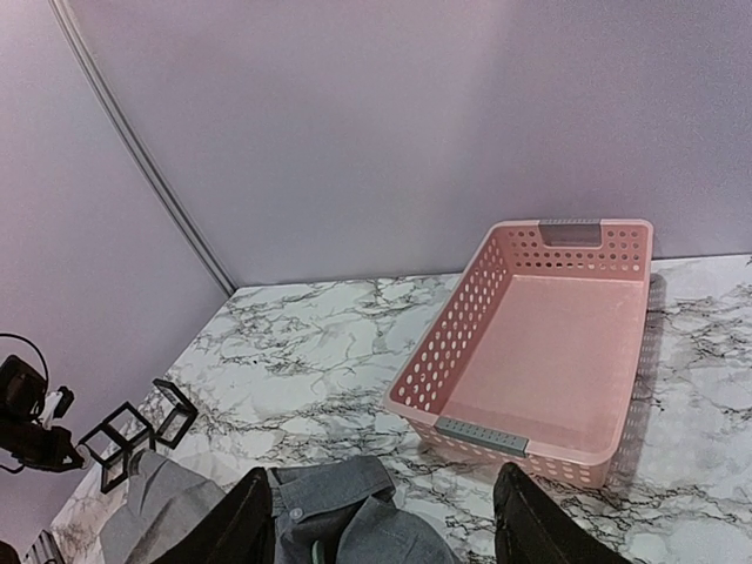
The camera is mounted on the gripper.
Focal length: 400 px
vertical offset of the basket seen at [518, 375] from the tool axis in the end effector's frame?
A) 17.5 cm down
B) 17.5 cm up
A)
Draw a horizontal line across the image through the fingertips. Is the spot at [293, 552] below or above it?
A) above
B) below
B)
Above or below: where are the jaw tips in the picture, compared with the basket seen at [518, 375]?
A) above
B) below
B)
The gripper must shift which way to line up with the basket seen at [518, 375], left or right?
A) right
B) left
A)
